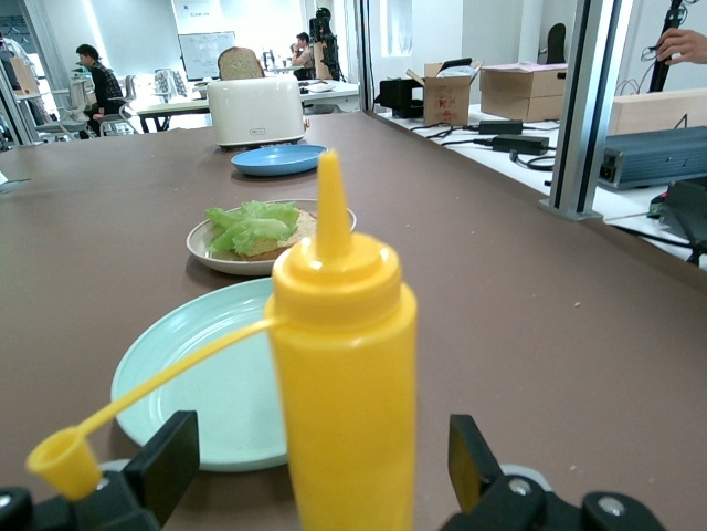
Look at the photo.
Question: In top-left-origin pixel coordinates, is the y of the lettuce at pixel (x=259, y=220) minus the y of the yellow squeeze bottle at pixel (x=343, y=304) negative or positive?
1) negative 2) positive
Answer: 1

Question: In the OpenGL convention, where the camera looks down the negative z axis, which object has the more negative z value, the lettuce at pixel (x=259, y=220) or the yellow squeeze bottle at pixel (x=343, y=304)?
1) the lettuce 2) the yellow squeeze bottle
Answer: 1

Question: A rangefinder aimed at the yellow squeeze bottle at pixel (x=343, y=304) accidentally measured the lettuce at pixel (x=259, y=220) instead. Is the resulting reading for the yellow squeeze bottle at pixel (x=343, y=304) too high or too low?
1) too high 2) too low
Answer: 1

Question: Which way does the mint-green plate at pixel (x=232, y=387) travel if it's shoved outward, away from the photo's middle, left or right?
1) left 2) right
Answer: 1

